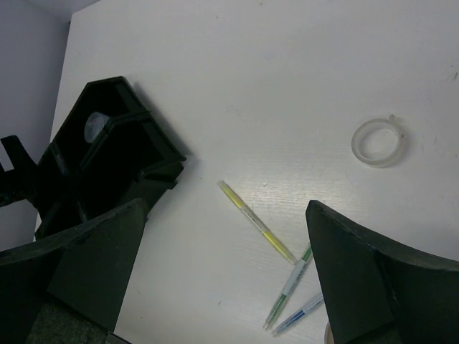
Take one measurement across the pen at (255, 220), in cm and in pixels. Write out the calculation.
Real size ≈ 15.1 cm
Endpoints: (219, 181), (295, 263)
Size in pixels = √((295 - 219)² + (263 - 181)²) = 112 px
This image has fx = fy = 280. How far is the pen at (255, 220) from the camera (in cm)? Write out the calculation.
Depth = focal length · real size / size in pixels = 280 · 15.1 / 112 = 37.8 cm
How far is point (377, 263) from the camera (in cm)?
7.4
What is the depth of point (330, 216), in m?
0.114
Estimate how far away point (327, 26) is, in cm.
35.9
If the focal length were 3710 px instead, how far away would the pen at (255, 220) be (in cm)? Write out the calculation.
Depth = focal length · real size / size in pixels = 3710 · 15.1 / 112 = 500.2 cm
